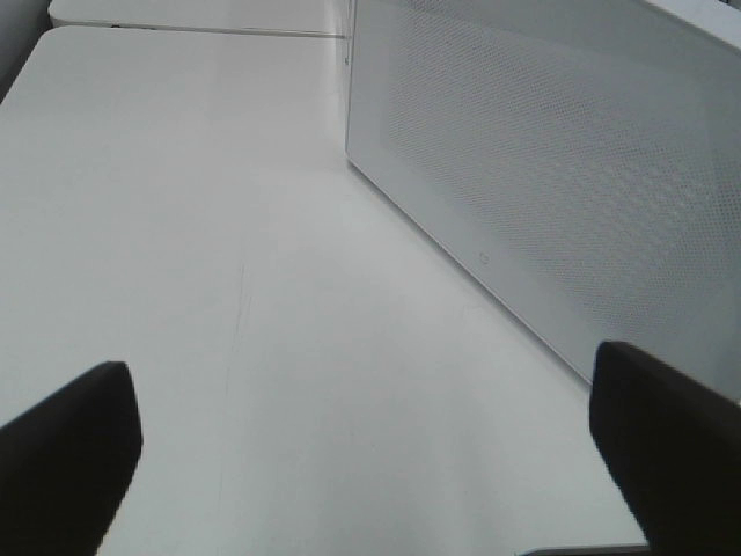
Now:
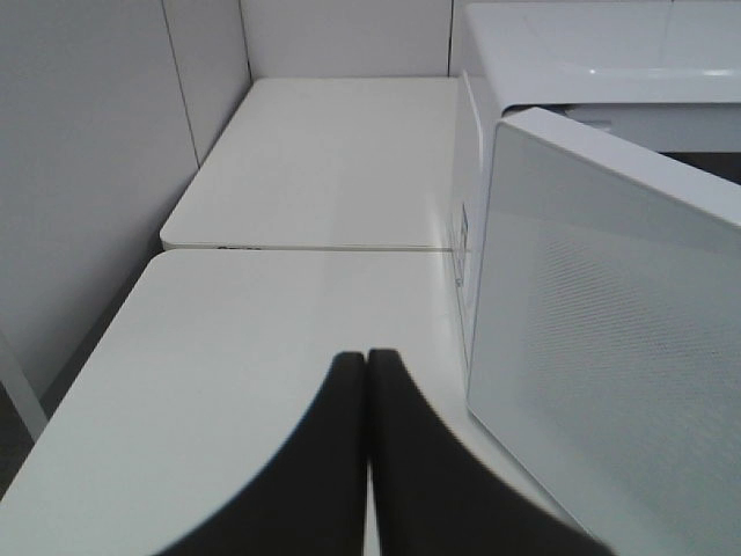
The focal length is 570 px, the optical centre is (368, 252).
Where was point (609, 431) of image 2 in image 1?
[445, 148]
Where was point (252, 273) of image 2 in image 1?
[148, 51]
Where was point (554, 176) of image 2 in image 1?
out of view
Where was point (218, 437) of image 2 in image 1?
[127, 183]
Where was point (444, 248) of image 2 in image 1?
[337, 35]
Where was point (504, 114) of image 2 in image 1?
out of view
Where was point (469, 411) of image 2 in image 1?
[348, 161]
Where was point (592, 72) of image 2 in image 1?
out of view
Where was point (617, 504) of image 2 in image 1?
[450, 209]
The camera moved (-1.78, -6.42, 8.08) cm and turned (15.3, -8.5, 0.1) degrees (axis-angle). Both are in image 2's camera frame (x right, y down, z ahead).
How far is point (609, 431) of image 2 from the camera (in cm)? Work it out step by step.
Same point in image 1: (445, 148)
Lens distortion: small
Without the rotation = (445, 148) rotated by (-15.3, 8.5, -0.1) degrees = (532, 301)
Parallax in y = 301 - 431 = -130 px
Pixels from centre = 301 - 252 = 49 px
Depth = (focal length * move down - pixels from centre * move ahead) / parallax = (570 * (-6.42) - 49 * 8.08) / (-130) = (-3659.4 - 395.92) / (-130) = -4055.32 / (-130) = 31.2 cm
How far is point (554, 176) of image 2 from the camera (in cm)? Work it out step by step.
Same point in image 1: out of view, so can't triangulate
Depth ≈ 28.7 cm
